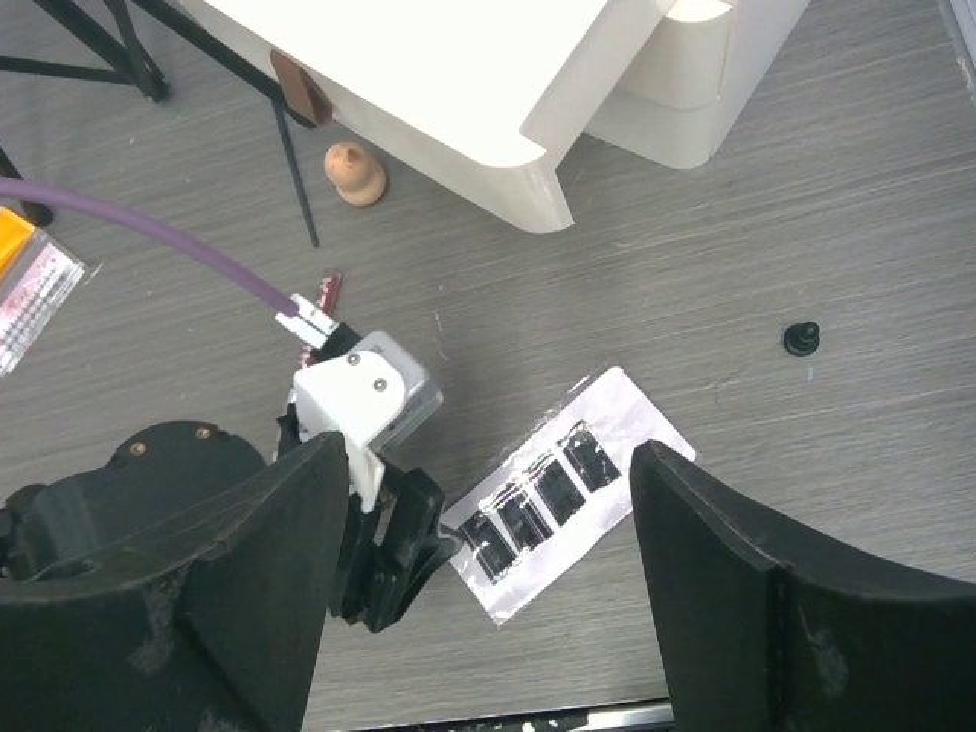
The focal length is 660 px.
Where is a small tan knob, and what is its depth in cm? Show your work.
Pixel: (353, 171)
Endpoints: (329, 149), (379, 199)
Span in the image = sqrt((379 - 329)^2 + (199 - 149)^2) = 71 px
Actual span ≈ 5.1 cm
Depth = focal length * actual span / span in the image = 660 * 5.1 / 71 = 47.4 cm
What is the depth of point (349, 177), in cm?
46.9
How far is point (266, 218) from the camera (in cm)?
52.5
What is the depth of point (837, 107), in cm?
44.3
